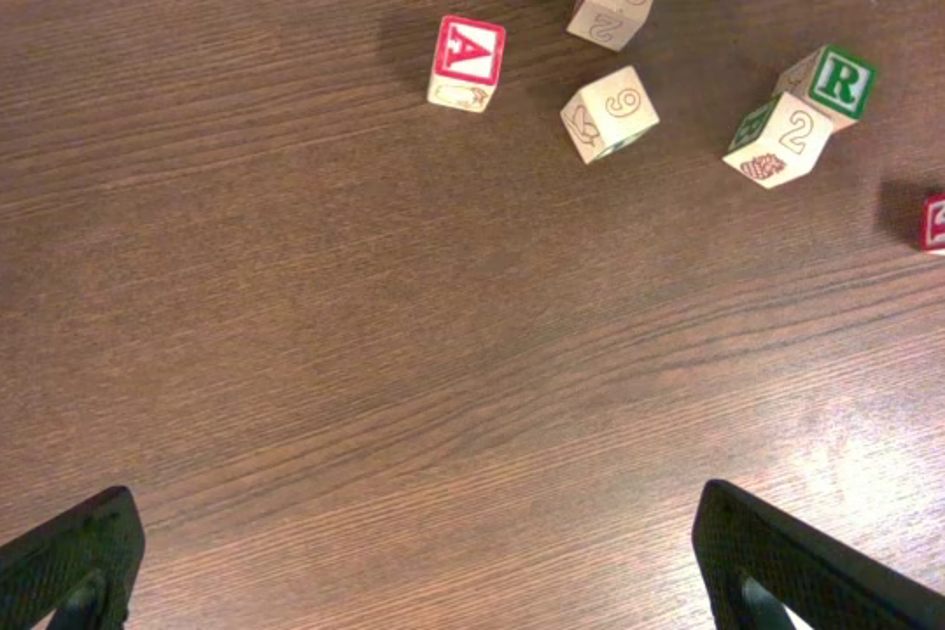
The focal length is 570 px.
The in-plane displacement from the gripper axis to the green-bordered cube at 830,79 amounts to 20.0 cm right and 5.5 cm up.
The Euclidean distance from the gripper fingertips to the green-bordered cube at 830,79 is 30.8 cm.
